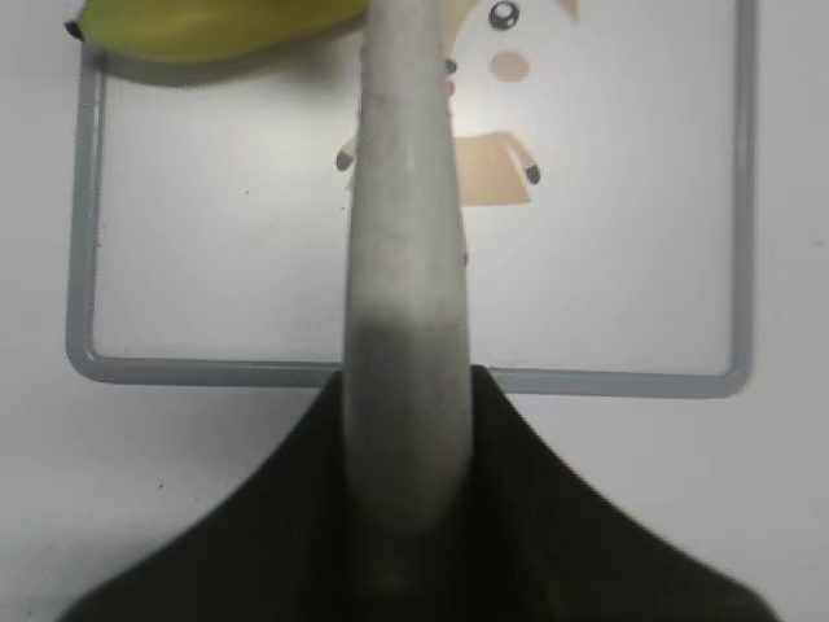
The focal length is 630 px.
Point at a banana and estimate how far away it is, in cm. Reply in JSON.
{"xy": [169, 31], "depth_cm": 17.9}
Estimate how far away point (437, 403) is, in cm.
8.9
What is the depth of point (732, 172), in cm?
21.5
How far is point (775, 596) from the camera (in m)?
0.215
